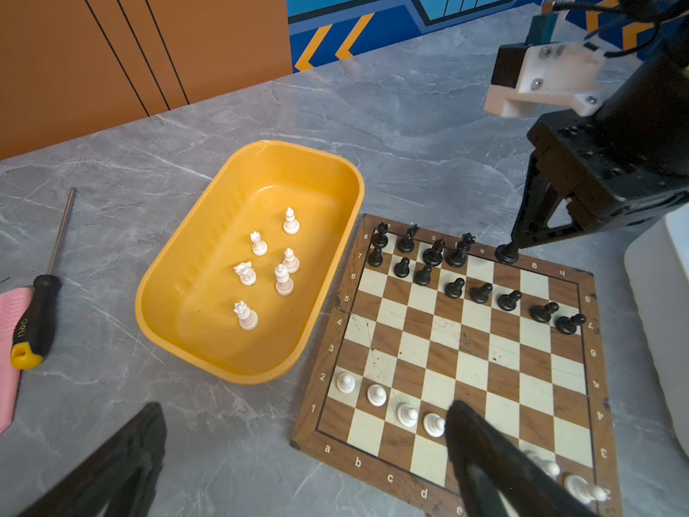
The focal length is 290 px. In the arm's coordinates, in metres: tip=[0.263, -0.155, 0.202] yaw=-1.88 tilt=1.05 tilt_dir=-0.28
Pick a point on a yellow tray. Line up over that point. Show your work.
Yellow tray: at (189, 249)
Going straight down, the gripper lands at: (314, 442)
Offset right in the image ≈ -0.128 m
Offset up in the image ≈ 0.166 m
Image right, in the arm's axes = (cos(yaw), sin(yaw)) = (cos(-1.88), sin(-1.88)) = (-0.304, -0.953)
Image up, in the arm's axes = (-sin(yaw), cos(yaw)) = (0.953, -0.304)
Move = offset right × image right + offset up × image up = -0.128 × (-0.304, -0.953) + 0.166 × (0.953, -0.304) = (0.197, 0.072) m
New position = tip + move = (0.263, -0.155) + (0.197, 0.072) = (0.460, -0.083) m
Length of the move = √(0.197² + 0.072²) = 0.210 m
Already lined up (within 0.02 m)? 0.210 ≥ 0.02, so no
